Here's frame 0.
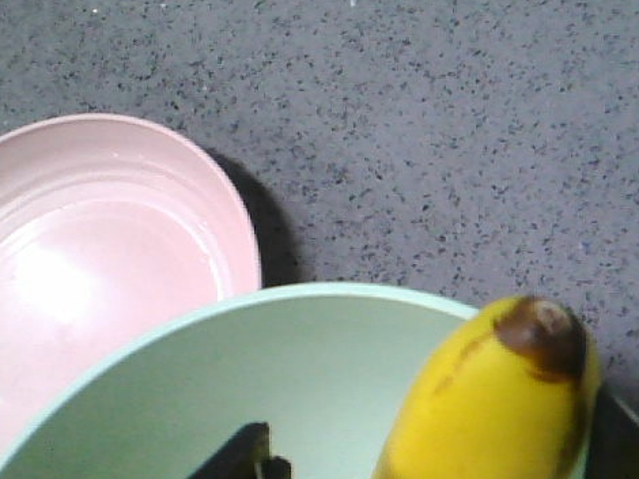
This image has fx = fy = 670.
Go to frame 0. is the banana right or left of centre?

right

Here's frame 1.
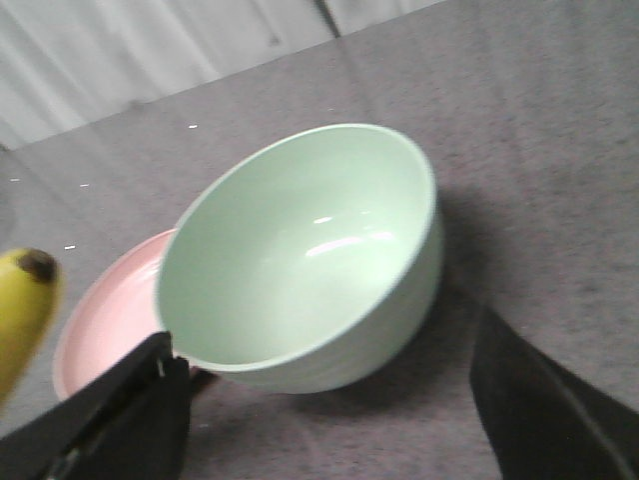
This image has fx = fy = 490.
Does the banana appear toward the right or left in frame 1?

left

